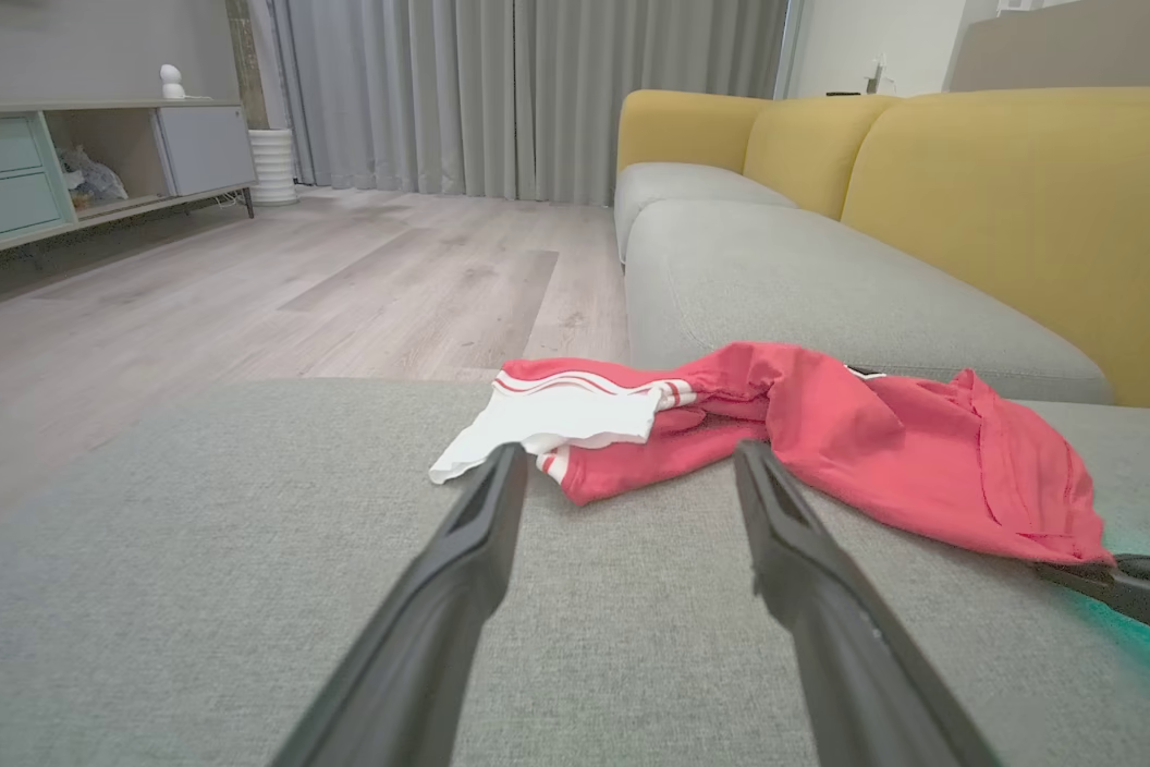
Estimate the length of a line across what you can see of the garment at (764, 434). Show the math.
True size: about 36.5 cm
Edge pixels: (491, 400), (1088, 475)
Size in pixels = sqrt((1088 - 491)^2 + (475 - 400)^2) = 602 px
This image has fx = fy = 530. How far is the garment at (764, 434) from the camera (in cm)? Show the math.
Depth = focal length * true size / size in pixels = 530 * 36.5 / 602 = 32.1 cm
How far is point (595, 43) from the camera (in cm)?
305.7
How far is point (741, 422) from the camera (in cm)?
33.0
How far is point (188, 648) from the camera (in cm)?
19.1
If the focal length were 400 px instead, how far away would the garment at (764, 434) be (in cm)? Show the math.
Depth = focal length * true size / size in pixels = 400 * 36.5 / 602 = 24.3 cm
